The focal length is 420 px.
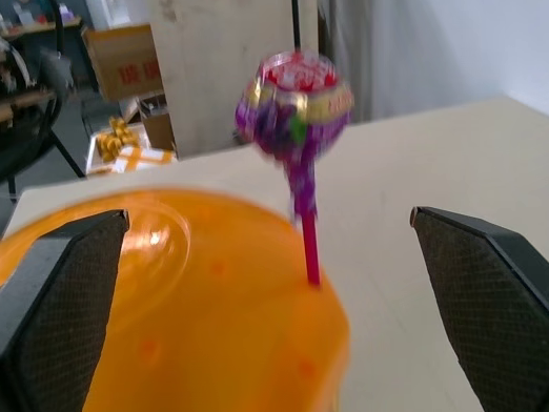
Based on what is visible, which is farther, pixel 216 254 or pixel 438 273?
pixel 216 254

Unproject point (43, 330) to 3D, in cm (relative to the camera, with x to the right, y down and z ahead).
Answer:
(-3.5, 1.9, 6.1)

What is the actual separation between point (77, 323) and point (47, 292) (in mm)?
11

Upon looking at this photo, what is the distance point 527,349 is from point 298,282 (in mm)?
76

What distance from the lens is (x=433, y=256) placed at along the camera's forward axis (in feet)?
0.322

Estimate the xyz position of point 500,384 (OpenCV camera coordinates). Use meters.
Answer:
(0.038, 0.030, 0.073)

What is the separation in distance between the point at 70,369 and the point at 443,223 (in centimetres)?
7.9

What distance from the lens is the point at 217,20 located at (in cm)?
97.1

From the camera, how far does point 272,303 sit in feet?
0.418

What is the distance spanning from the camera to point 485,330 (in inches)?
3.02

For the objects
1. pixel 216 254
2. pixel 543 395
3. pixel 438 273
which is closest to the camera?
pixel 543 395

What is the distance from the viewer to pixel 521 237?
78 millimetres

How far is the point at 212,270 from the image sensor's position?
0.441 feet

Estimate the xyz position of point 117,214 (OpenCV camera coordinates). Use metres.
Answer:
(-0.038, 0.002, 0.097)

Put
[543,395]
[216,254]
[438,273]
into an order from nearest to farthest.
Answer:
[543,395]
[438,273]
[216,254]

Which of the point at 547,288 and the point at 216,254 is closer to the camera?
the point at 547,288

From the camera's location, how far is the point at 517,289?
0.068 m

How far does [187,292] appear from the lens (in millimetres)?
126

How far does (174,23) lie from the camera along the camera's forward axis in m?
0.941

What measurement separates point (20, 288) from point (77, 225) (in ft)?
0.083

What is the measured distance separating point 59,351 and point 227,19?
1.032 metres

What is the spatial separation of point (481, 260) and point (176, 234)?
0.104 m
